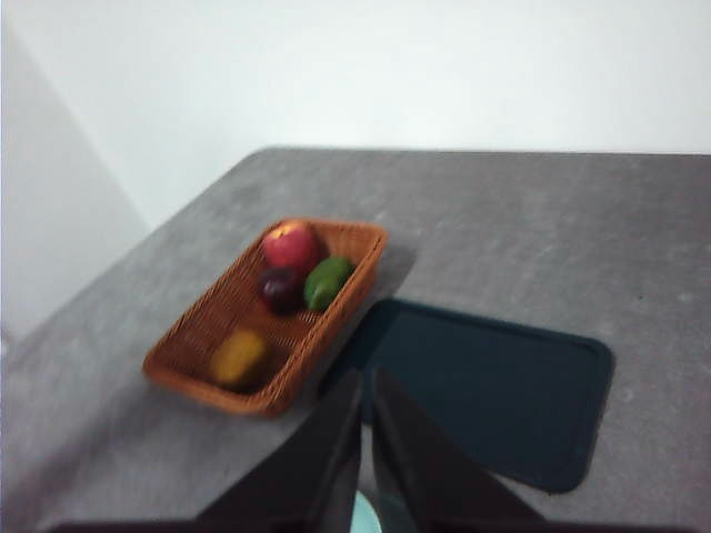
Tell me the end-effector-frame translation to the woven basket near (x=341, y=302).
2.5 centimeters to the left, then 16.5 centimeters down, then 39.4 centimeters forward

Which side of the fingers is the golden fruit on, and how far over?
13.1 centimeters to the left

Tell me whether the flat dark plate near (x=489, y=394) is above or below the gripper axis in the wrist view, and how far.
21.8 centimeters down

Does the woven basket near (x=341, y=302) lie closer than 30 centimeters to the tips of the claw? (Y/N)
N

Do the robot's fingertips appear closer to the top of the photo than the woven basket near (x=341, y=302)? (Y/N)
N

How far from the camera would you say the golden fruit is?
52.6 centimeters

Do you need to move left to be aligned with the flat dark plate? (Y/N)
N

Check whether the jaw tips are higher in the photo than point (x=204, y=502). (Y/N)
Y

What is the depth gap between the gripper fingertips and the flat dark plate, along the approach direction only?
29.9 centimeters

